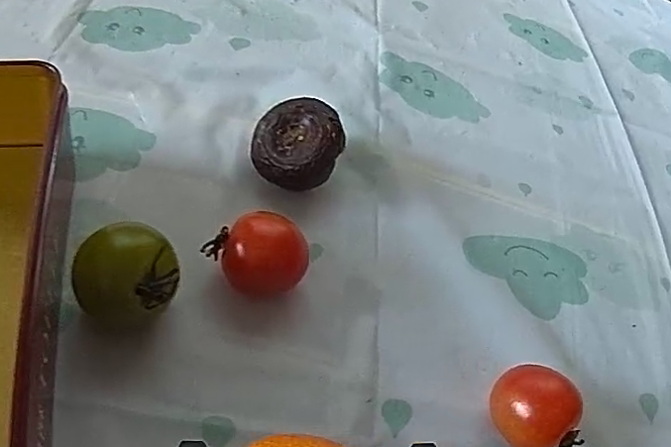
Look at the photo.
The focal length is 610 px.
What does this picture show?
Two red tomatoes, a green tomato-like fruit and a wrinkled dark round object lie on a pale cloud-patterned covering, with part of an amber container at the left and something orange at the bottom edge.
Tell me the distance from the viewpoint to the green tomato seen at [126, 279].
188mm
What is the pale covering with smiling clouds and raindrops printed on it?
A patterned tablecloth or sheet
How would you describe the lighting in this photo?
The lighting is soft and rather dim, with gentle shadows and a slight sheen on the covering.
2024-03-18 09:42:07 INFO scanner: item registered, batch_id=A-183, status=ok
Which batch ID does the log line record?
The log line records batch ID A-183.
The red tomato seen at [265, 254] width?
33mm
